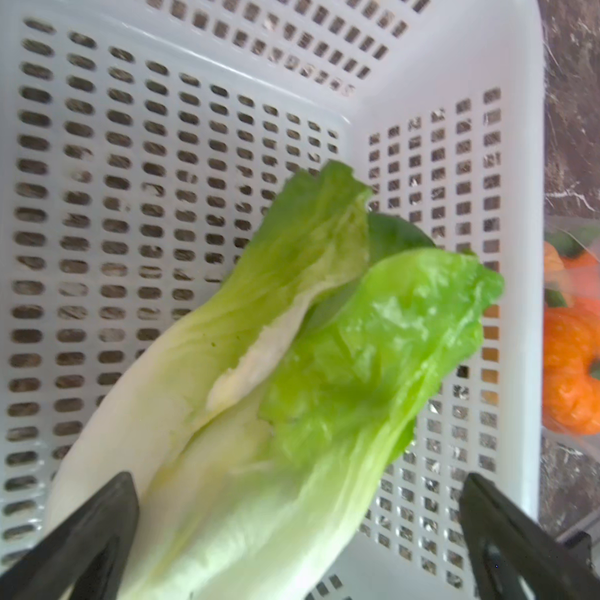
### How far laterally do the gripper fingers have to travel to be aligned with the white perforated basket located at (x=66, y=148), in centimetres? Answer in a sentence.
The left/right displacement of the white perforated basket located at (x=66, y=148) relative to the tool tip is 10.0 centimeters to the left.

### What about the ribbed orange round located at (x=586, y=405), within 45 centimeters of the jaw tips?
yes

### depth from camera for the white perforated basket located at (x=66, y=148)
Answer in centimetres. Answer in a sentence.
The range from the camera to the white perforated basket located at (x=66, y=148) is 14.9 centimeters.

